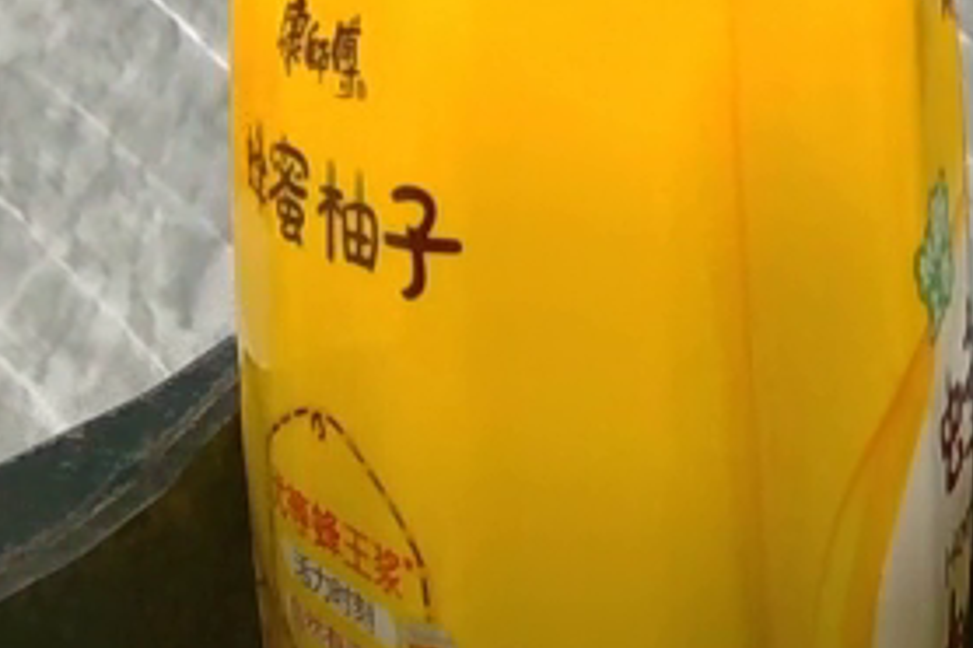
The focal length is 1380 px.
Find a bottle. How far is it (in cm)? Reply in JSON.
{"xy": [600, 64], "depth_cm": 7.5}
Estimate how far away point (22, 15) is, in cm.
42.6
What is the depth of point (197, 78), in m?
0.417
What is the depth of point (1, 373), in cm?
36.7
